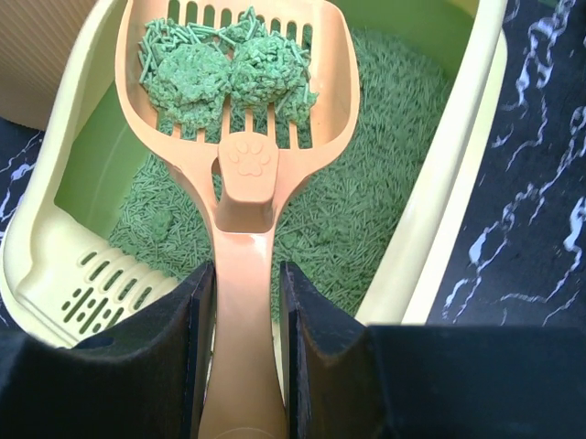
how far apart point column 271, row 116 and point column 183, row 408
I need it in meters. Round it. Leave out the unit. 0.13
the depth at point column 570, row 187, in meters? Round it. Leave out the unit. 0.34
Would you say point column 492, row 230 or point column 77, row 127 is farther from the camera? point column 492, row 230
Say which is more distant from the camera: point column 168, row 88 or point column 183, row 408. point column 168, row 88
